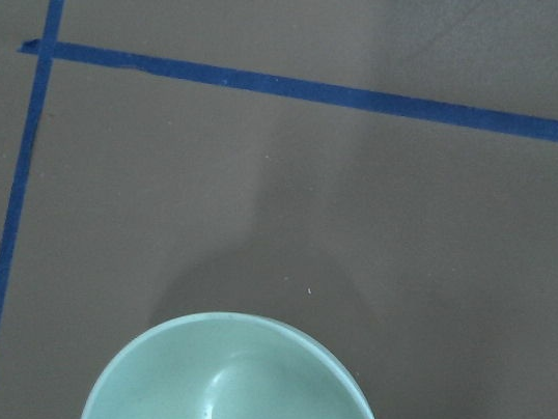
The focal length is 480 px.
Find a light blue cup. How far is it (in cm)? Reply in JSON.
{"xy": [214, 392], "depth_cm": 24.4}
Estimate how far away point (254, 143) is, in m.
0.252
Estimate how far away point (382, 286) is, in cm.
23.9
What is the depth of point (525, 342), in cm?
22.6
